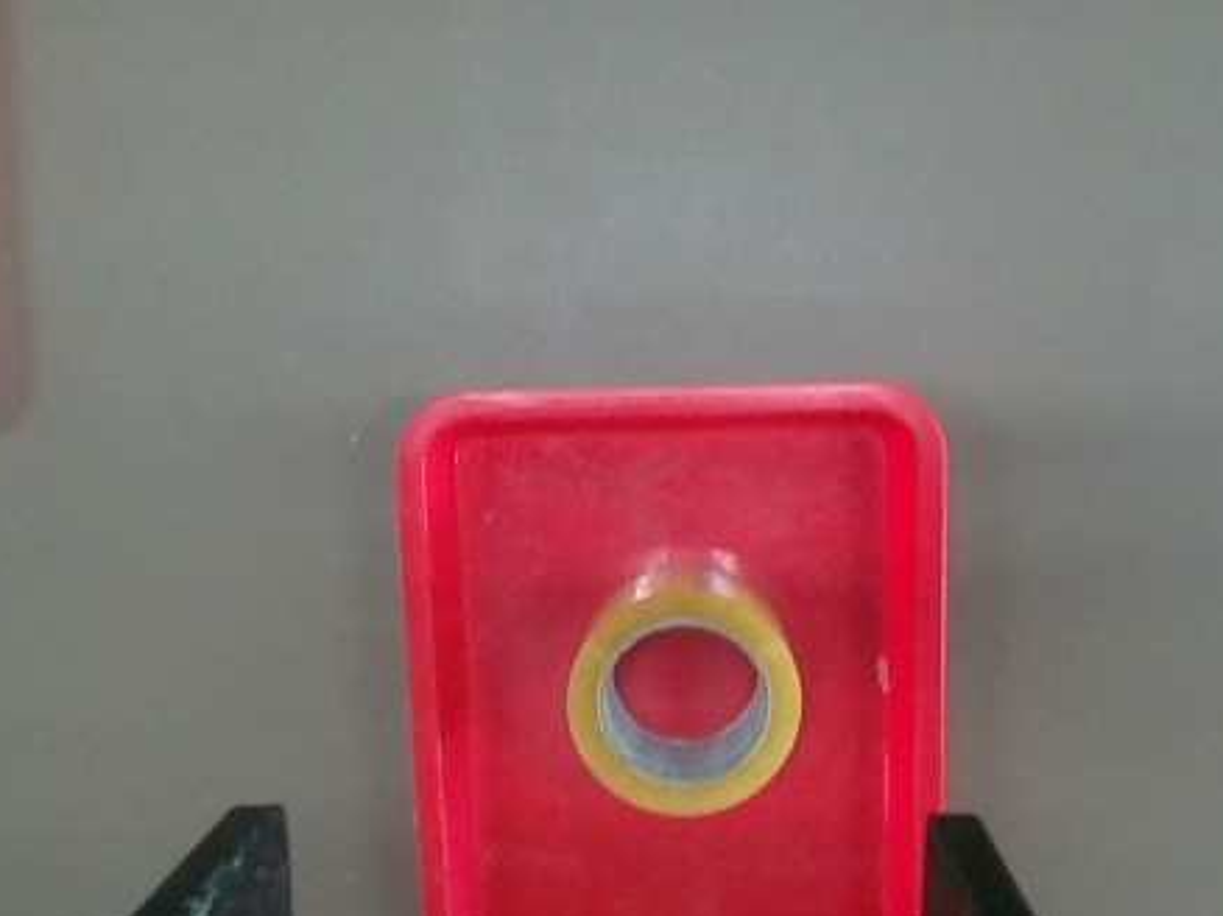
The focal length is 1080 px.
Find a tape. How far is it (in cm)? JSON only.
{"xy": [685, 777], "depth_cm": 52.6}
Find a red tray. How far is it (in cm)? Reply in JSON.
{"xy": [584, 909], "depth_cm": 57.8}
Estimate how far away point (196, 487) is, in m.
0.554
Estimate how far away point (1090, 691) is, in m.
0.562
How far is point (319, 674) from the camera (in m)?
0.565
